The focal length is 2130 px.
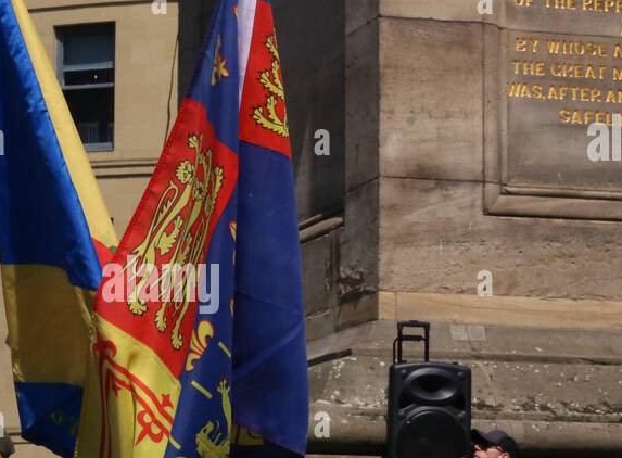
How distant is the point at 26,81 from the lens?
6228mm

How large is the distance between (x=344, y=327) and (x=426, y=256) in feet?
1.92

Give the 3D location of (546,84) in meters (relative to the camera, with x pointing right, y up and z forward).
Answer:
(1.24, 0.76, 11.45)

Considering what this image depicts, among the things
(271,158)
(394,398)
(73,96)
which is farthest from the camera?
(73,96)

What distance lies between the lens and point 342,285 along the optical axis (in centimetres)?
1131

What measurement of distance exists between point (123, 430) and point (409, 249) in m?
5.66

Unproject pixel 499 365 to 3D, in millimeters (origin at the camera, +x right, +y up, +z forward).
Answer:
(934, -676, 10626)

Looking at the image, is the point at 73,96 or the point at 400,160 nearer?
the point at 400,160

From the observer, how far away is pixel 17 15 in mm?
6381

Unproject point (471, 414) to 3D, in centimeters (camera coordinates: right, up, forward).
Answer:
(78, -90, 1038)

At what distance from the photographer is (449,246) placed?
36.4 feet

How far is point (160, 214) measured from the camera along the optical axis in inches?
225

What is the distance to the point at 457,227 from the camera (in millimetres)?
11110

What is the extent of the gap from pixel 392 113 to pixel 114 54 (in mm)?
27420

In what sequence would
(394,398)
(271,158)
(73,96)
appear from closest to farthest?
(271,158) → (394,398) → (73,96)

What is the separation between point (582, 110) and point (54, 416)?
6018mm

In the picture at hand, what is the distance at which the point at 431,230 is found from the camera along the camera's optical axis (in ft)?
36.3

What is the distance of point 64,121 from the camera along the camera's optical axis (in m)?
6.22

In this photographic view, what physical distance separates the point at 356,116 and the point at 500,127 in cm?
76

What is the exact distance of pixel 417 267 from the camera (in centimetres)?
1101

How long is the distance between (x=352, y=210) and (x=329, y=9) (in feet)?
4.47

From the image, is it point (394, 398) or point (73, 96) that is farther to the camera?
point (73, 96)

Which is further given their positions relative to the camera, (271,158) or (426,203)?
(426,203)
